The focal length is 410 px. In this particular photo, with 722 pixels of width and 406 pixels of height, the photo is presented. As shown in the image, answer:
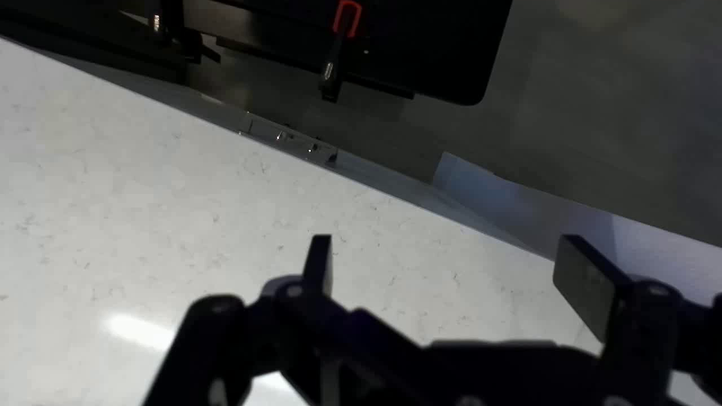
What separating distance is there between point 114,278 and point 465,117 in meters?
1.214

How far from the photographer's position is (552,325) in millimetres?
504

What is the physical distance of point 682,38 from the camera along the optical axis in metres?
1.407

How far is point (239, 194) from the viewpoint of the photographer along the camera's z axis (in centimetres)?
45.0

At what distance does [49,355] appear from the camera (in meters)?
0.468

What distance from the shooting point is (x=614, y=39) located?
1.400 m

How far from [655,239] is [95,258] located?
2.026 feet

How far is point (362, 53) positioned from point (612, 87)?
4.125 ft

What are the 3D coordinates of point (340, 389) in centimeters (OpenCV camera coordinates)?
(-0.6, 4.5, 10.1)

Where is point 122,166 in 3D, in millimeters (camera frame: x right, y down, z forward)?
(-253, -39, 434)

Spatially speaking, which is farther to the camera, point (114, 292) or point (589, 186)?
point (589, 186)

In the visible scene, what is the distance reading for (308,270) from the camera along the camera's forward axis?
0.129 metres

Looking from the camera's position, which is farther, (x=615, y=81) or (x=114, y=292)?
(x=615, y=81)

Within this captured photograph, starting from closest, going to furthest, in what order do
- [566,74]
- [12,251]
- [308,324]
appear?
[308,324], [12,251], [566,74]

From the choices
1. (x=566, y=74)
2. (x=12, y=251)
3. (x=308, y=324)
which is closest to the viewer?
(x=308, y=324)

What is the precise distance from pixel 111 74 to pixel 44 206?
0.163m

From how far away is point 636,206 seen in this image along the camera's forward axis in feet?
4.965

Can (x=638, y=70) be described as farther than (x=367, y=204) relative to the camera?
Yes

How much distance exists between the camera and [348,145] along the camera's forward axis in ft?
4.654

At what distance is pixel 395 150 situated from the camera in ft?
4.703

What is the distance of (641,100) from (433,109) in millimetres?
729

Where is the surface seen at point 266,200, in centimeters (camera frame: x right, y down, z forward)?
(-10.7, -0.4, 45.3)

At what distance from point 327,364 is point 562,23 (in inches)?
62.40
